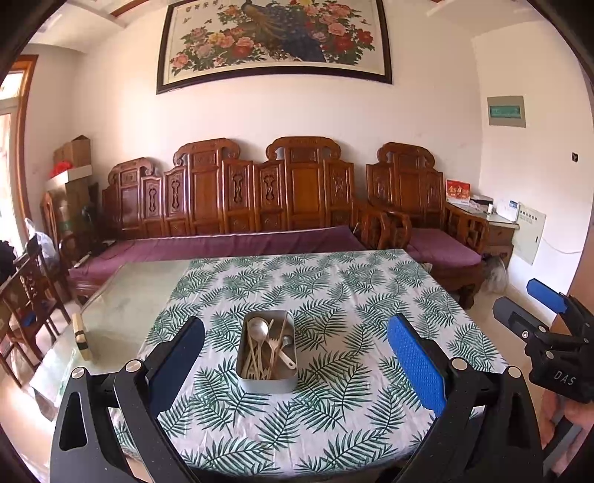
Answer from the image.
Calculate the distance from pixel (239, 272) to pixel (230, 122). [centimetres] Leave out the unit.
117
Distance of pixel (230, 122) from the lens (centimetres)? Leave out the unit.
138
Tell me the distance between the camera and pixel (240, 199). [centimetres] Leave out the unit.
151
Find the depth of pixel (434, 124). [centimetres] Leave out the unit.
141
What's the z-distance of pixel (239, 272) from the camera (centimetres)? Leave out the unit.
83
With pixel (399, 365) as zero, what's the depth of pixel (220, 170) (centimetres)? Leave out the unit.
102
Depth reading at pixel (444, 315) (centimetres)? Leave out the unit.
57
